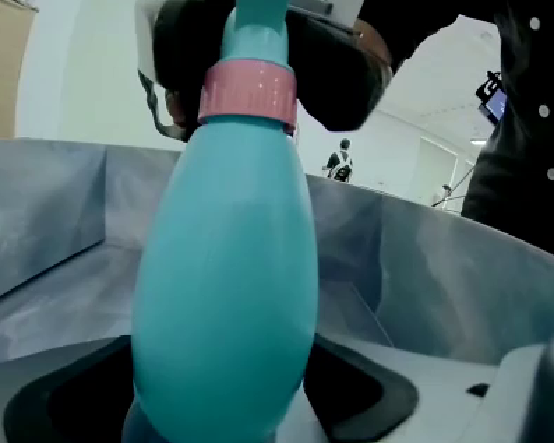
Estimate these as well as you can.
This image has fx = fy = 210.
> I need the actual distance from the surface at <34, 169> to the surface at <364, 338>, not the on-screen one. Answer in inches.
Close to 14.3 in.
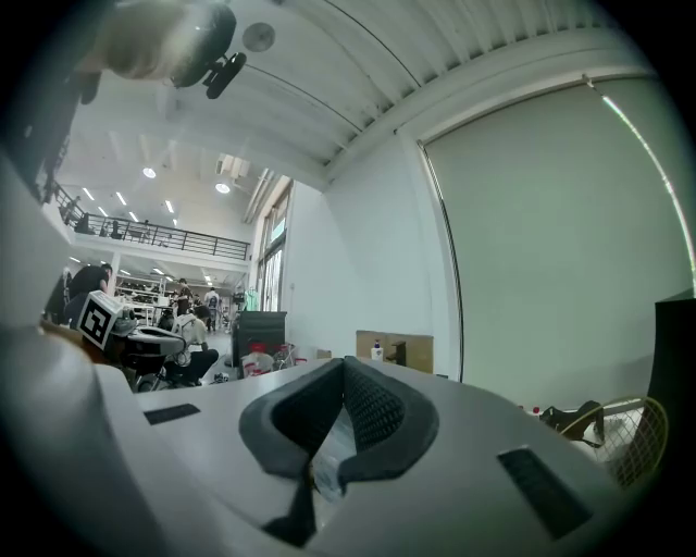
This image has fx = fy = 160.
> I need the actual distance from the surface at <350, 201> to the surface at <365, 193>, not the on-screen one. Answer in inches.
Close to 8.1 in.
